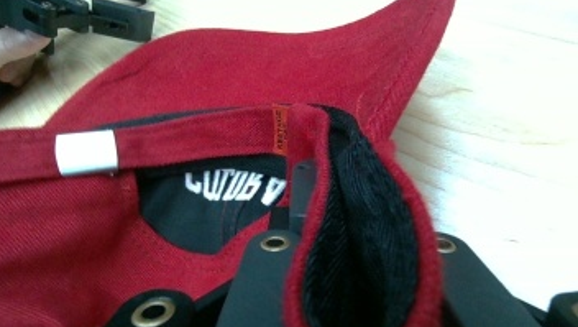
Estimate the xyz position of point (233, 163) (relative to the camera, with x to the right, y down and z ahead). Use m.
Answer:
(-0.027, 0.000, 0.176)

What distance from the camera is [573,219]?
0.401 ft

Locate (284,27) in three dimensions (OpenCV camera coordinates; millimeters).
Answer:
(-3, -92, 243)

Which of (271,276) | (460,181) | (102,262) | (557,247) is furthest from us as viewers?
(102,262)

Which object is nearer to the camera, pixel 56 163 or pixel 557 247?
pixel 557 247

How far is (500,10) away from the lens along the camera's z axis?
0.191 metres

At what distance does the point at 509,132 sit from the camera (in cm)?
14.9

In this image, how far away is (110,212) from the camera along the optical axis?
170mm

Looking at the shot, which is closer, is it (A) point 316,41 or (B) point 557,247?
(B) point 557,247

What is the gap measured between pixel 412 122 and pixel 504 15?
0.281 feet

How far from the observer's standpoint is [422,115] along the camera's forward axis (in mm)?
168

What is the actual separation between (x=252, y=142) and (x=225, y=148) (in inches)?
0.52

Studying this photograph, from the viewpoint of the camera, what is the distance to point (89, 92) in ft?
0.753

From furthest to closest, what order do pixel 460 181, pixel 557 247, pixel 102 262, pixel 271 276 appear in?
pixel 102 262
pixel 460 181
pixel 557 247
pixel 271 276

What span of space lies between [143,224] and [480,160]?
0.159 m

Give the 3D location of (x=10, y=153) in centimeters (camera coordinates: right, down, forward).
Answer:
(-12.1, -0.4, 15.8)

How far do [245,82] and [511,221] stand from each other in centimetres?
15.1

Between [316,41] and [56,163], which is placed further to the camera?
[316,41]

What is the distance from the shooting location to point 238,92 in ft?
0.673

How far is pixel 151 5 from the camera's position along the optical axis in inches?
12.68

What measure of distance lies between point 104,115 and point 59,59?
5.63 inches

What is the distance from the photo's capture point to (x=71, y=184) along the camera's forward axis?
0.164 m

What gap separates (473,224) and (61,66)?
333 mm
